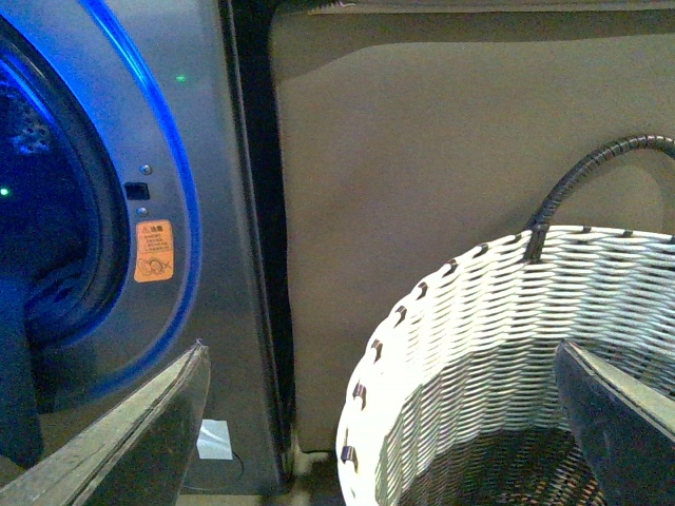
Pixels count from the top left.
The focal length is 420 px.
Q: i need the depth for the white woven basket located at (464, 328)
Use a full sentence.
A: The estimated depth of the white woven basket located at (464, 328) from the camera is 34.2 centimeters.
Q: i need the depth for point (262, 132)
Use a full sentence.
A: The estimated depth of point (262, 132) from the camera is 34.0 centimeters.
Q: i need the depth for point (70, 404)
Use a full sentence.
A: The estimated depth of point (70, 404) from the camera is 46.7 centimeters.
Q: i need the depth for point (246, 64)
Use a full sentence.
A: The estimated depth of point (246, 64) from the camera is 30.6 centimeters.
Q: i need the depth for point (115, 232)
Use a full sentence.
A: The estimated depth of point (115, 232) from the camera is 35.9 centimeters.
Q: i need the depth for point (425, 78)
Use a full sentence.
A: The estimated depth of point (425, 78) from the camera is 30.5 centimeters.
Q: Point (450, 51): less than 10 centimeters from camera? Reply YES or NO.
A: NO
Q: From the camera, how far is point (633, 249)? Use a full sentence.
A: The estimated depth of point (633, 249) from the camera is 33.8 centimeters.
